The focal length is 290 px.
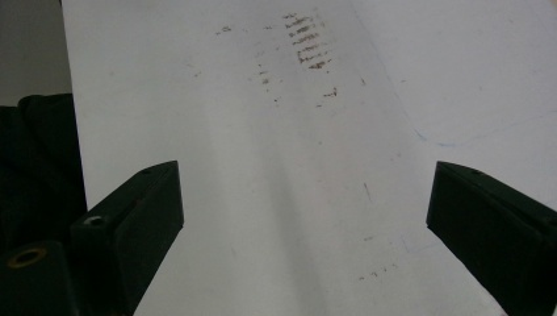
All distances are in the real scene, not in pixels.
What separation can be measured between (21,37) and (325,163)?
1.345 meters

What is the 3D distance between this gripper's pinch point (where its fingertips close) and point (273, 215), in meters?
0.139

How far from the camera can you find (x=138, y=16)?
0.302 m

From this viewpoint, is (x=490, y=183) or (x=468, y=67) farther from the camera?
(x=468, y=67)

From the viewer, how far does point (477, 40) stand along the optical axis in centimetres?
29.1

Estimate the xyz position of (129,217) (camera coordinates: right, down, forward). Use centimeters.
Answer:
(-3.5, 1.4, 6.7)

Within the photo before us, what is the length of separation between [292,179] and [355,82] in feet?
0.378

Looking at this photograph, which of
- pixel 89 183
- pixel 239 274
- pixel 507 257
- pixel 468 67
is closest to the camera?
pixel 507 257

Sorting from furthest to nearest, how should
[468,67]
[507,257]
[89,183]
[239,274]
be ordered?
[468,67], [89,183], [239,274], [507,257]

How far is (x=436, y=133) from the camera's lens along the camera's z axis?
263 mm

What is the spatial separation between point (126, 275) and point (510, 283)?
0.090 metres

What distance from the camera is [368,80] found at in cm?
27.9

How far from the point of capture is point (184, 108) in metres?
0.273

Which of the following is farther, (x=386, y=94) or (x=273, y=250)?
(x=386, y=94)

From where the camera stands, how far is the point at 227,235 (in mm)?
240

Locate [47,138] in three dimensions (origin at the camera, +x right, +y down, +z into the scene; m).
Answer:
(-0.305, -0.025, 0.375)

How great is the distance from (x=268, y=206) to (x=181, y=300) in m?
0.102

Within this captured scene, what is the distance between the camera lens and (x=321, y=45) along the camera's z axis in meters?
0.291

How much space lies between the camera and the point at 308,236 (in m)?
0.239

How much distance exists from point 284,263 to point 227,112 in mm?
145

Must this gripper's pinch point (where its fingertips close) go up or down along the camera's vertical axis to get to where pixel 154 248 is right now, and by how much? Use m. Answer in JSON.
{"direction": "down", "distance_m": 0.018}

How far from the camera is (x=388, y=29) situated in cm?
29.6

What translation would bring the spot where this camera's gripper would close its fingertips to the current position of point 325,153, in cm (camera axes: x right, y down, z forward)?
(3.4, -1.0, 14.7)

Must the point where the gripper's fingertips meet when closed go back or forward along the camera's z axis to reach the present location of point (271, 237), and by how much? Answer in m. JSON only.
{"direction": "forward", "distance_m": 0.127}

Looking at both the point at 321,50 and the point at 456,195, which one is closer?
the point at 456,195

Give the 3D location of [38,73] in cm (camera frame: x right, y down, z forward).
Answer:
(-85.5, -30.2, 101.2)

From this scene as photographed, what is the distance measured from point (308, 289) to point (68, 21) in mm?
359
